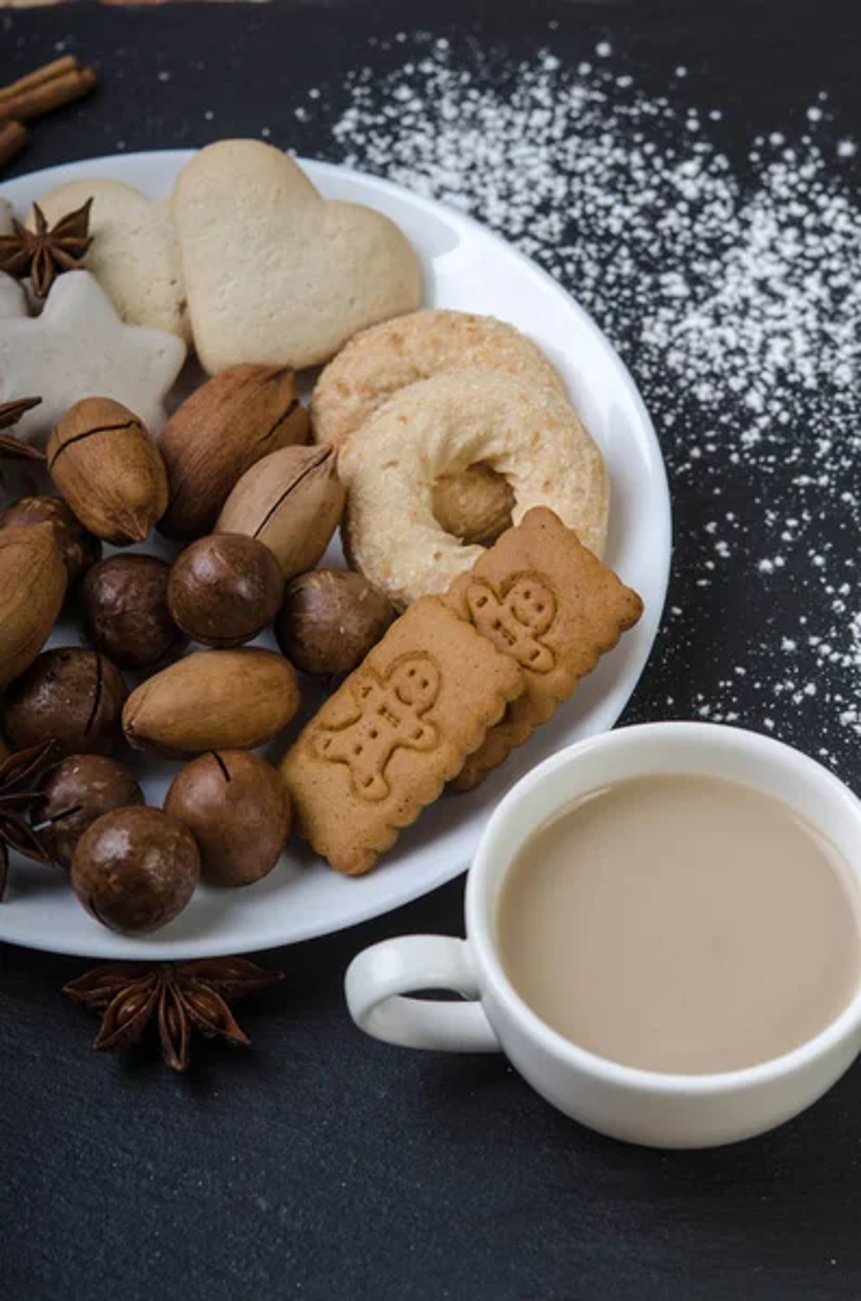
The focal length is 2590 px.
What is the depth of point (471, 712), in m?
0.469
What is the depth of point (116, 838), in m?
0.451
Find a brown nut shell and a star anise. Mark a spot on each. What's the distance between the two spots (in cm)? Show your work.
Brown nut shell: pixel (226, 441), depth ≈ 51.0 cm
Star anise: pixel (170, 1002), depth ≈ 46.7 cm
Offset across the image ≈ 10.5 cm
Depth offset = 51.0 - 46.7 = 4.3 cm
Distance = √(offset across the image² + depth offset²) = √(10.5² + 4.3²) = 11.3 cm
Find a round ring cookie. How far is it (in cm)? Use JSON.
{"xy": [452, 447], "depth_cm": 51.2}
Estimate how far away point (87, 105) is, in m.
0.620
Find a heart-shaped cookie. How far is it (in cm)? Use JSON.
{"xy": [280, 261], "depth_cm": 53.7}
